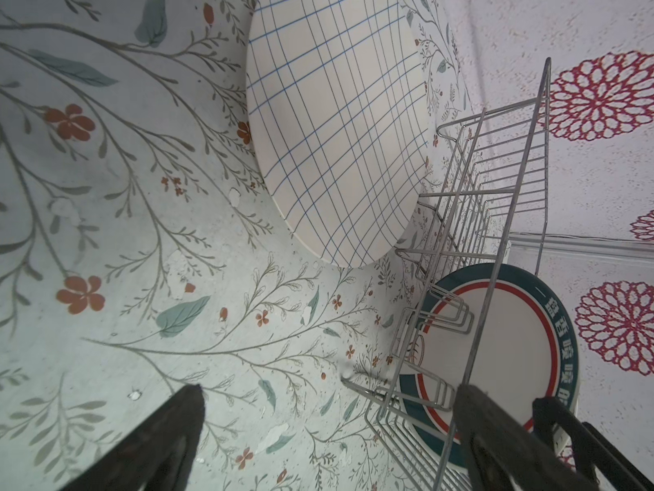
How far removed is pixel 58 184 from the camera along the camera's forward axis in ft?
0.413

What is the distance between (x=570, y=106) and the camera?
1.552ft

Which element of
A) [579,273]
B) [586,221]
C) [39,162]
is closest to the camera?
[39,162]

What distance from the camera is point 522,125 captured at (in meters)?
0.539

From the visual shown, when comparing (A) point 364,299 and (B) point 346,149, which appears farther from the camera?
(A) point 364,299

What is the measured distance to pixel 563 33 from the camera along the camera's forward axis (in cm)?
39.0

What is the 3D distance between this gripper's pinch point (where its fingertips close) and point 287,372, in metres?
0.154

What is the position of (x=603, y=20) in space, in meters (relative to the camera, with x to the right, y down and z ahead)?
(0.370, -0.280, 0.361)

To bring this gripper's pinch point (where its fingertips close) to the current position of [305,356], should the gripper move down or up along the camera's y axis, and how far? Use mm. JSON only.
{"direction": "down", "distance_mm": 44}

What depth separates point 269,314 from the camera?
0.217 metres

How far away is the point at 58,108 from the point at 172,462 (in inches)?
5.74

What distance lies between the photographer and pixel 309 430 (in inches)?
10.40

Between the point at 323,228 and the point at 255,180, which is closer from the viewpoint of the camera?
the point at 255,180

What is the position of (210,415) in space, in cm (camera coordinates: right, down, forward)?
(-8.0, 10.9, 19.0)

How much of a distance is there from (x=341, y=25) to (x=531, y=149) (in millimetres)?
539

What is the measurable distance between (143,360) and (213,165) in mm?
115

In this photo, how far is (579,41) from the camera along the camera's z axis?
1.283 feet

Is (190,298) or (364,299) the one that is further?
(364,299)

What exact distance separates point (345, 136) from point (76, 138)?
0.187 m

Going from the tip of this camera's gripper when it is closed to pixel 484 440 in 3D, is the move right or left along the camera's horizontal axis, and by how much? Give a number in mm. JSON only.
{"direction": "right", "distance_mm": 43}

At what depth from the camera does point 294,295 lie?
233 millimetres

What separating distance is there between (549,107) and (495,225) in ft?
0.871

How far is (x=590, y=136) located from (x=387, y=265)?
0.502 m

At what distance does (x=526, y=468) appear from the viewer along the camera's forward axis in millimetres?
60

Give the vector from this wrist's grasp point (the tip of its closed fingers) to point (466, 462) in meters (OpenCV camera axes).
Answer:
(0.044, 0.013, -0.009)

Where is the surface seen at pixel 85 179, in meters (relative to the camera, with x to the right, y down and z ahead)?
(-0.116, -0.030, 0.133)

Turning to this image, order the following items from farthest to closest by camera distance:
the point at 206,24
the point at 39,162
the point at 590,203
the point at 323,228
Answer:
the point at 590,203 → the point at 323,228 → the point at 206,24 → the point at 39,162
